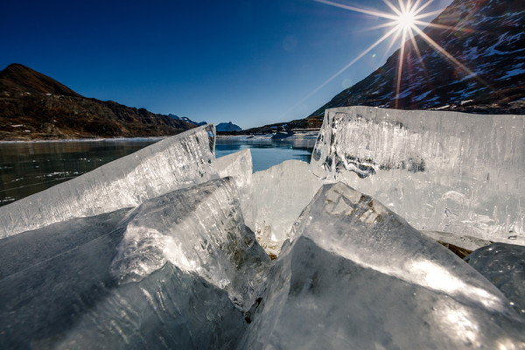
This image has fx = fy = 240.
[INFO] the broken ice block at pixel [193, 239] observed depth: 405 millimetres.
